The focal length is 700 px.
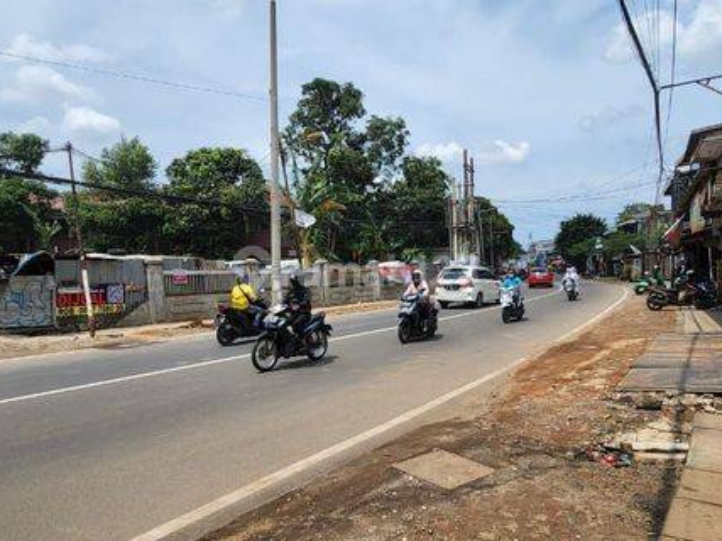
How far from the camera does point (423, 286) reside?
573 inches

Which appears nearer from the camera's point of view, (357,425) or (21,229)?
(357,425)

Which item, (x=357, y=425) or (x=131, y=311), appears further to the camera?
(x=131, y=311)

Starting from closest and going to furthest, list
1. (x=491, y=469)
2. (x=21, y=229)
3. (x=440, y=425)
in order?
(x=491, y=469) < (x=440, y=425) < (x=21, y=229)

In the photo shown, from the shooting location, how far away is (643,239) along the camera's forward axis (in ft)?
225

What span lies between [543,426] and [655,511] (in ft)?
7.08

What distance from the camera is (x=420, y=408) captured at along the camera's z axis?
25.3 feet

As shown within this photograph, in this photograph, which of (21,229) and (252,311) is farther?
(21,229)

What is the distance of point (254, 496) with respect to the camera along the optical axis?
4.77 m

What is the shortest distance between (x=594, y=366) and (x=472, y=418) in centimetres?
371

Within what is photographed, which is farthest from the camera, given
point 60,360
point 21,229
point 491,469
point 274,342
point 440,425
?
point 21,229

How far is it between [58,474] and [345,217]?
139 feet

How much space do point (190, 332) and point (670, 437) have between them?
1527cm

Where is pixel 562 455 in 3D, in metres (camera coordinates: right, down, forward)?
(1.55, 1.43, 5.40)

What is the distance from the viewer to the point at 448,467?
5123mm

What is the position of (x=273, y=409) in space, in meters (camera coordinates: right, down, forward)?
(-0.97, 1.53, 7.64)

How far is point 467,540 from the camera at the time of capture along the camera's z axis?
3789 mm

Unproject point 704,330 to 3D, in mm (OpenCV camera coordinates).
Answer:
(6773, 1184, 13842)

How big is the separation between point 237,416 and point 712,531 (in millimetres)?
4754

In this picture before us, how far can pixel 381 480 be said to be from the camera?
15.9ft

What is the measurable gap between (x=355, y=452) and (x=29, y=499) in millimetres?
2497

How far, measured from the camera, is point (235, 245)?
4584 centimetres

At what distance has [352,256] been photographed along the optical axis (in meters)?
50.3
